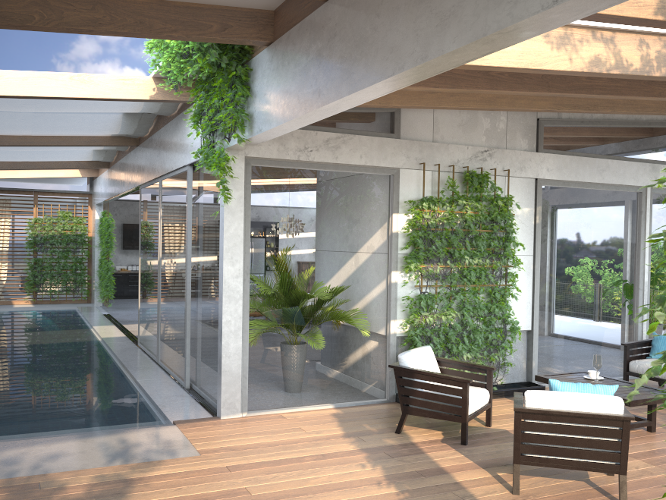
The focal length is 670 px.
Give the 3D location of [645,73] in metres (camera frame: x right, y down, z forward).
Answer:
(2.80, -1.59, 6.05)

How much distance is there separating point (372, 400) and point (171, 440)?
2.43 metres

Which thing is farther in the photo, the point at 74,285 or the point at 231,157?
the point at 74,285

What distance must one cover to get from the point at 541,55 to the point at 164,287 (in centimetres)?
605

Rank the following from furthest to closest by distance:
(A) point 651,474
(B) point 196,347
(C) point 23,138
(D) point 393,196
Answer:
(C) point 23,138
(B) point 196,347
(D) point 393,196
(A) point 651,474

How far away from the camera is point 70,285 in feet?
61.1

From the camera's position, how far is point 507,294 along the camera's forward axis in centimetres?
799

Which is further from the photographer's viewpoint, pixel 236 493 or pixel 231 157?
pixel 231 157

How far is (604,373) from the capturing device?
9.04 m

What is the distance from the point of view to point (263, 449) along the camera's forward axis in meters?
5.78

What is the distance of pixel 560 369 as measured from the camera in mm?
8704

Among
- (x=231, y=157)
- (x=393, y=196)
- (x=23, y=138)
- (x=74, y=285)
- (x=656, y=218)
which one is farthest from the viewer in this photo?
(x=74, y=285)

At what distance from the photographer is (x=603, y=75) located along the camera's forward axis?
594 cm

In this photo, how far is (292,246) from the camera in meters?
7.10

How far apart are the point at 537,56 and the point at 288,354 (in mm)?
3788

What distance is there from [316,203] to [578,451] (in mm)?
3672

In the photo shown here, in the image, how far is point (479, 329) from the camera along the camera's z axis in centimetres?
789

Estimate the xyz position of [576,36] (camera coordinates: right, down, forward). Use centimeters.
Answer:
(205, -180, 570)

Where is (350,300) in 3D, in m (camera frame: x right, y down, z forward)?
(0.20, 0.55, 7.41)

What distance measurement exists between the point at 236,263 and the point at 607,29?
4.04 metres

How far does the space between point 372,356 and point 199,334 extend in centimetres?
208

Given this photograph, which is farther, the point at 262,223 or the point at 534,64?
the point at 262,223

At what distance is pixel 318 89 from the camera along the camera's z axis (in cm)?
460
